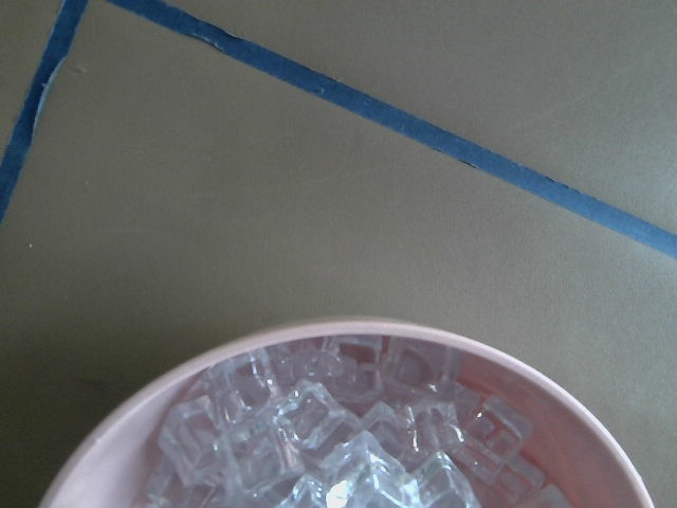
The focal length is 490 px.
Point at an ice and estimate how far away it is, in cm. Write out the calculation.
Location: (497, 433)
Edges: (468, 467), (514, 410)
Size in the image = sqrt((514 - 468)**2 + (467 - 410)**2) = 73 px
Real size ~ 2.9 cm
Distance = focal length * real size / size in the image = 490 * 2.9 / 73 = 19.5 cm
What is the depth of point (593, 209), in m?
0.237
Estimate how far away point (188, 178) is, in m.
0.226
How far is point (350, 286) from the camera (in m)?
0.235
